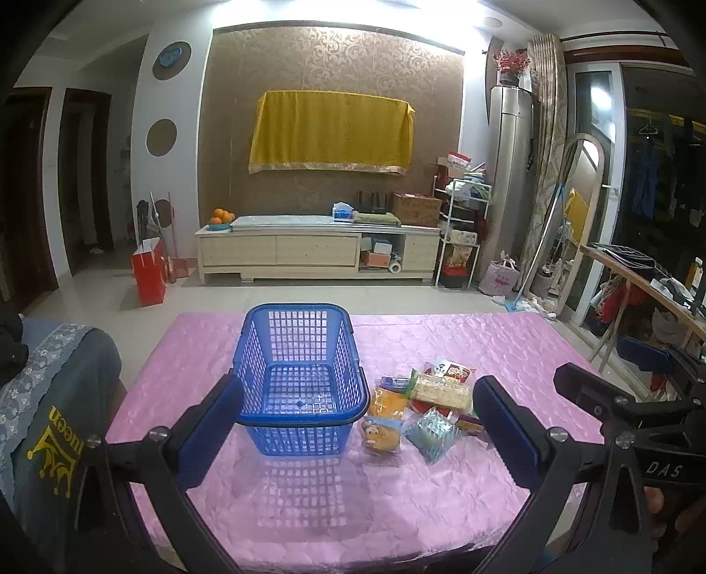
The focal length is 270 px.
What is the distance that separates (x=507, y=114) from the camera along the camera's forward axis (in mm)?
1420

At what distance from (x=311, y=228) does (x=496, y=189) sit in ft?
4.454

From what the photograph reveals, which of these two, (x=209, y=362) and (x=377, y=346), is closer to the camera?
(x=209, y=362)

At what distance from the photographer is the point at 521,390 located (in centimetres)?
47.7

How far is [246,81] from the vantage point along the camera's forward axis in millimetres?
1366

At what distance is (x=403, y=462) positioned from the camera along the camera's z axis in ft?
1.126

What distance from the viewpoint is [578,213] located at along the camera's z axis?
7.251 feet

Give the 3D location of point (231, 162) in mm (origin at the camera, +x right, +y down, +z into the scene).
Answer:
(-922, -972, 1655)

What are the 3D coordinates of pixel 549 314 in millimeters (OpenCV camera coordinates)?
(1424, 139, 1633)

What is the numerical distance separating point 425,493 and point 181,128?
2340mm

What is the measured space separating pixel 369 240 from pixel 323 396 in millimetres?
1462

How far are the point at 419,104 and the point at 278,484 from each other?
2232mm

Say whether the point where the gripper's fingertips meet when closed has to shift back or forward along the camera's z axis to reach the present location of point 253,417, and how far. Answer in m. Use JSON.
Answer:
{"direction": "forward", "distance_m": 0.126}

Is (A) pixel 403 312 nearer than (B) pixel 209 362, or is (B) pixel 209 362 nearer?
(B) pixel 209 362

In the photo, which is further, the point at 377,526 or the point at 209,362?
the point at 209,362

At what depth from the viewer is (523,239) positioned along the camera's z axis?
72.83 inches

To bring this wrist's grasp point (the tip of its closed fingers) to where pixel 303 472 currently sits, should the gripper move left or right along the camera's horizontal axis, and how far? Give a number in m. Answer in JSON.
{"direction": "left", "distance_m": 0.075}

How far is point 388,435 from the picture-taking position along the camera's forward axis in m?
0.358

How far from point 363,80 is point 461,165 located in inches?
38.20

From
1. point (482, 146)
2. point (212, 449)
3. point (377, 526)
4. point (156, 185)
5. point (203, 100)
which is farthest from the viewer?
point (482, 146)

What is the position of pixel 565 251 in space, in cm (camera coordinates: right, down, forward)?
(208.3, -43.8, 207.8)

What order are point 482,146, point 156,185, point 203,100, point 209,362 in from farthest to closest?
point 482,146 → point 156,185 → point 203,100 → point 209,362

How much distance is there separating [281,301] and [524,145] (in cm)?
205.8

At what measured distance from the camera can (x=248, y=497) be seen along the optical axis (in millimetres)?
262

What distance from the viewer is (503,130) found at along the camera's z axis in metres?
1.494

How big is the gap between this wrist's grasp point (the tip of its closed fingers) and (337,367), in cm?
35.3

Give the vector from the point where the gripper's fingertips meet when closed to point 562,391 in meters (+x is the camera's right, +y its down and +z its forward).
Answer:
(0.099, 0.011, -0.035)
